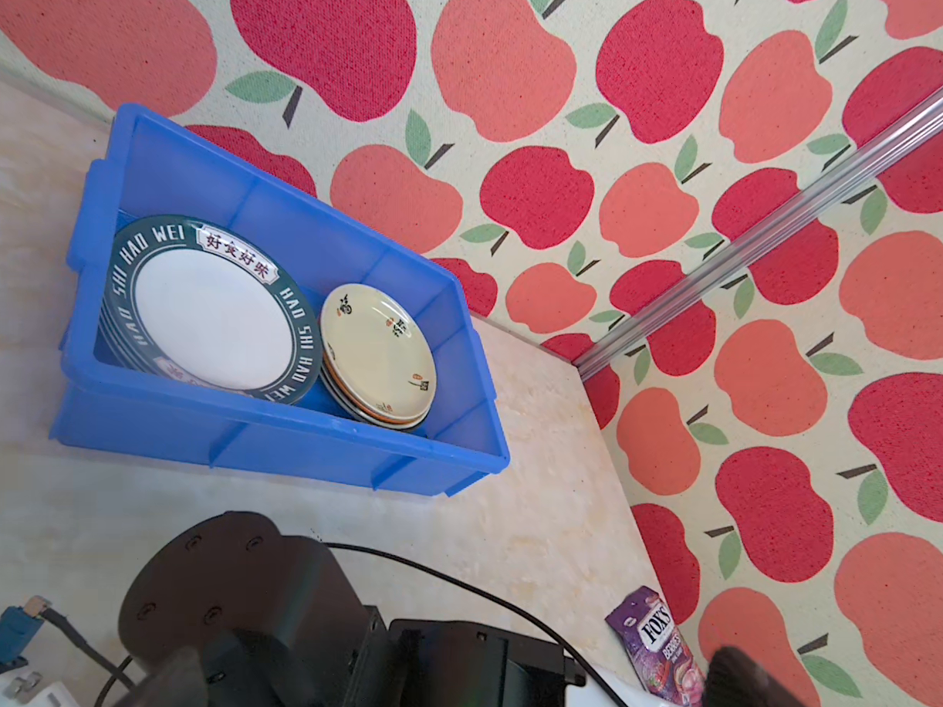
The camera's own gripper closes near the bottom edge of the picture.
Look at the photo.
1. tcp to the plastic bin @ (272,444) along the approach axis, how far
260 mm
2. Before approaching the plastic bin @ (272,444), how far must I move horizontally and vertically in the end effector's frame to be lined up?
left 132 mm, then down 126 mm
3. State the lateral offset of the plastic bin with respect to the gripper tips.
left 132 mm
